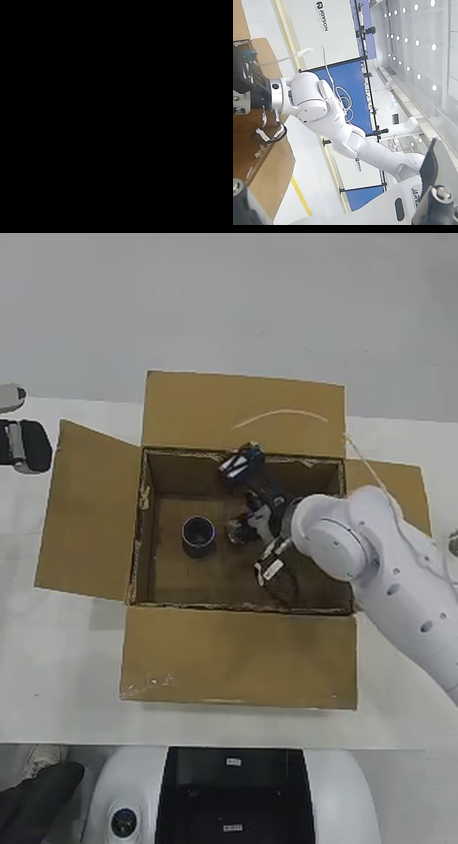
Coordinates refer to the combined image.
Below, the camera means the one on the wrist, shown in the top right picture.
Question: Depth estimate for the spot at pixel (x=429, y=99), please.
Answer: 7.32 m, roughly.

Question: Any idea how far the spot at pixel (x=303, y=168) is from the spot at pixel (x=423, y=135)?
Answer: It's about 5.39 m.

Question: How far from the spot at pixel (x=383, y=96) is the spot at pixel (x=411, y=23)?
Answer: About 3.10 m apart.

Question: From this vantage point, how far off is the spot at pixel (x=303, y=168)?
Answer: The spot at pixel (x=303, y=168) sits about 2.82 m away.

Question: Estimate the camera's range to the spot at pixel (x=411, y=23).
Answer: About 7.71 m from the camera.

